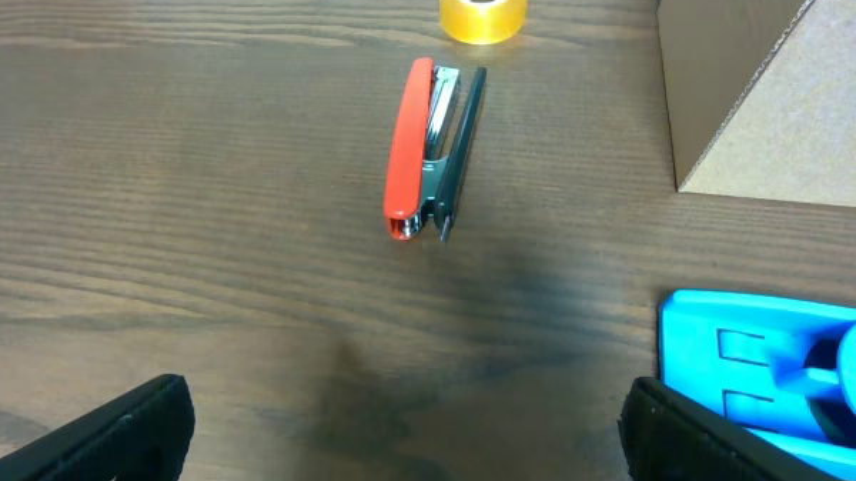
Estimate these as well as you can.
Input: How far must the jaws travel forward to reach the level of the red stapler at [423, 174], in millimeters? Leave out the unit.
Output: 126
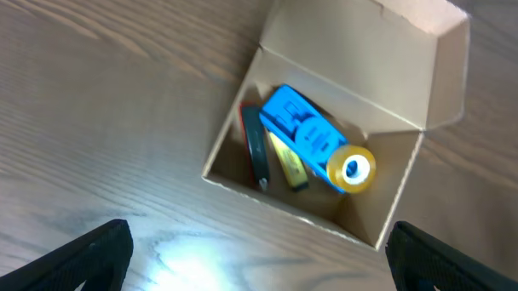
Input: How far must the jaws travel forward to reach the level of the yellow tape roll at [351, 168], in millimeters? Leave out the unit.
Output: 200
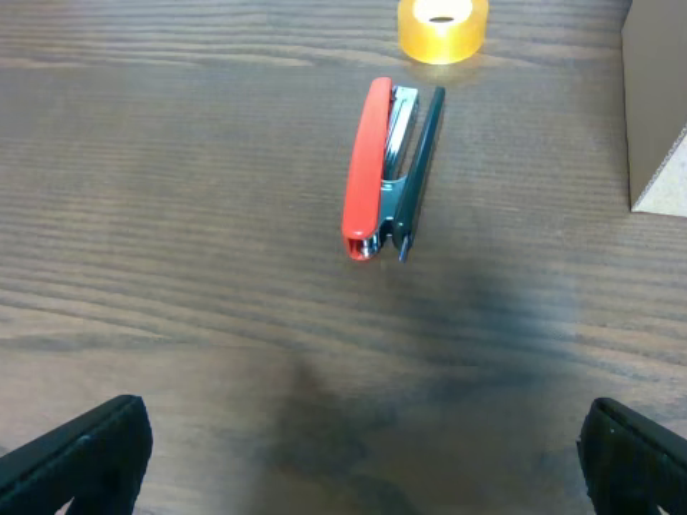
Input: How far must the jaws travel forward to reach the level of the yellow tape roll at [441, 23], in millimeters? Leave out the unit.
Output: 216
